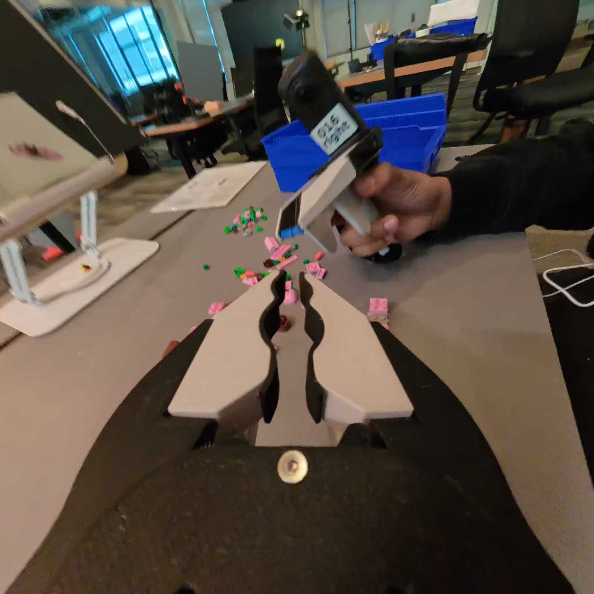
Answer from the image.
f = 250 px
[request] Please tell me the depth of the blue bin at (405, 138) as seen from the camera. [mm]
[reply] Looks like 356 mm.
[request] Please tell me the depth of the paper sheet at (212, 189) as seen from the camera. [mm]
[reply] Looks like 643 mm.
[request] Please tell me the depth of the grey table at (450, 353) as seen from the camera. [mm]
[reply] Looks like 208 mm.
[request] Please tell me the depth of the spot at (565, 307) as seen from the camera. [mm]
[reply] Looks like 219 mm.
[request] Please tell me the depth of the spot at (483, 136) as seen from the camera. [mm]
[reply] Looks like 2389 mm.
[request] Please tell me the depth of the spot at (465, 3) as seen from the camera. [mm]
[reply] Looks like 1723 mm.
